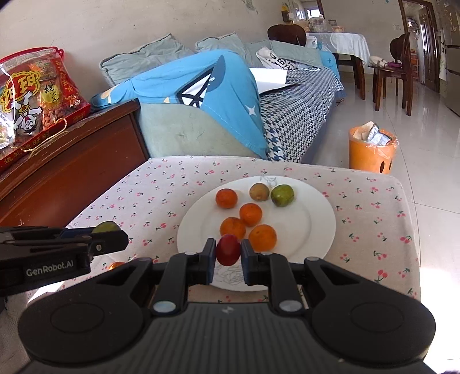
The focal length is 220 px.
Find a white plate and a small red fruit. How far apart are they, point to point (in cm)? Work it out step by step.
White plate: pixel (316, 224), depth ≈ 24.6 cm
Small red fruit: pixel (228, 248), depth ≈ 13.0 cm
Gap in the image plane ≈ 10.9 cm
Depth gap = 24.6 − 13.0 = 11.6 cm
Distance = √(gap in the image plane² + depth gap²) = √(10.9² + 11.6²) = 15.9 cm
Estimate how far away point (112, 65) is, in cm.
59.8
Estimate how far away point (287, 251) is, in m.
0.230
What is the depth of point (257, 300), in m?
0.193
